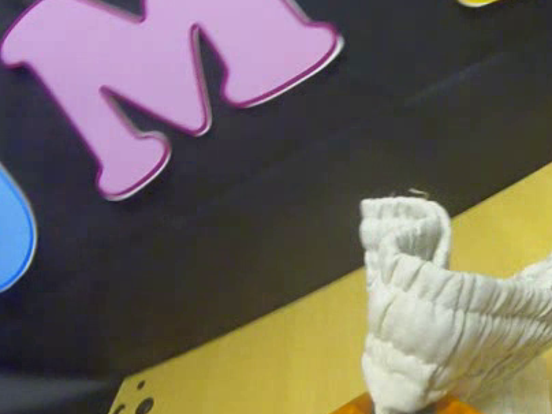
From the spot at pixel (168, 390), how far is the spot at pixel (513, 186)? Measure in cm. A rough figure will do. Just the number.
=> 73
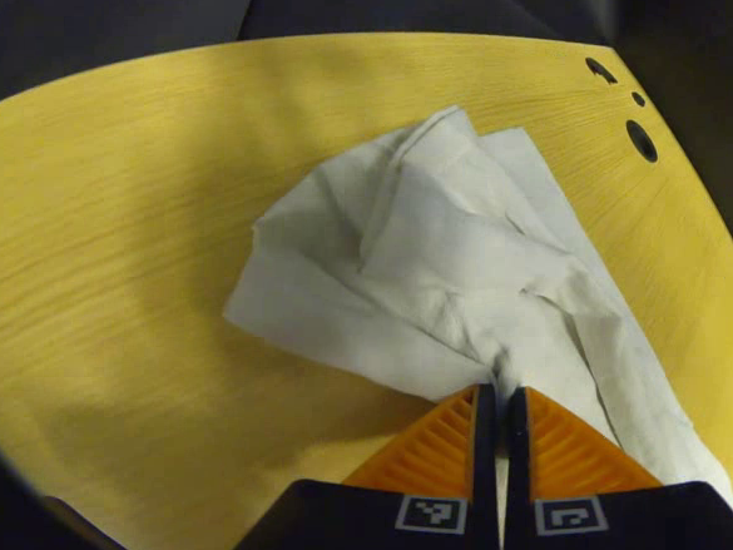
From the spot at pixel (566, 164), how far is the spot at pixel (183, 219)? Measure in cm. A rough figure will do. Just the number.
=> 23
